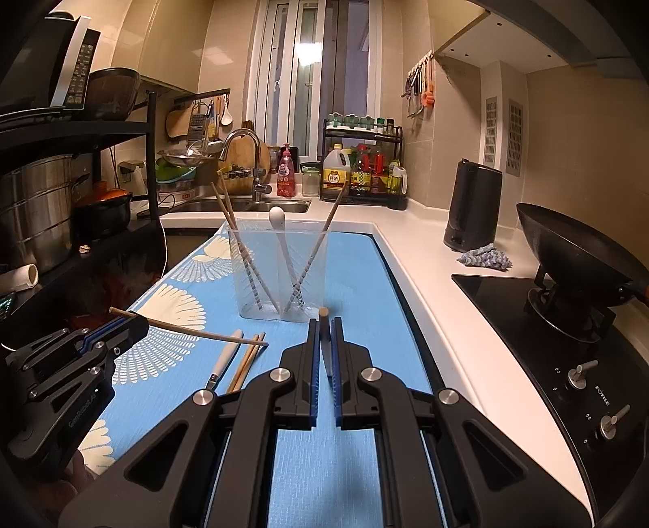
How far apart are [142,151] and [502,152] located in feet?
5.50

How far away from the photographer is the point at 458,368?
0.24m

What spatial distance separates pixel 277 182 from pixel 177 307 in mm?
1006

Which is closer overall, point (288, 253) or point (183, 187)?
point (288, 253)

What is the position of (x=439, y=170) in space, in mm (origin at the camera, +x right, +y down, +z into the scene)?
(439, -366, 831)

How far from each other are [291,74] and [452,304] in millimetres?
1495

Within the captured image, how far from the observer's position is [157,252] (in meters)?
0.83

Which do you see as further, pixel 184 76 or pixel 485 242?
pixel 184 76

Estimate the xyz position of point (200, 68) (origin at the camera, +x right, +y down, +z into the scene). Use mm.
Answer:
(-745, -1187, 1000)

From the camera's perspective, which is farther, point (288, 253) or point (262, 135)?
point (262, 135)

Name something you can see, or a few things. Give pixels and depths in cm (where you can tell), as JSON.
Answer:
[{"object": "chopstick", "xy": [191, 330]}, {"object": "worktop", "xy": [426, 260], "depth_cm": 53.3}]

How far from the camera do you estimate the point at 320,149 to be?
52.06 inches

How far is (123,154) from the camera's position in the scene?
2.726 feet

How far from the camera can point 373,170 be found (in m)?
1.15

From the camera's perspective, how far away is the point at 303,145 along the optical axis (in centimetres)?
133.7

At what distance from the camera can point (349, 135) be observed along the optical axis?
1.11m

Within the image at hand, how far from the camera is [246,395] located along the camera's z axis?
68 millimetres

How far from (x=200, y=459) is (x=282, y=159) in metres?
1.32
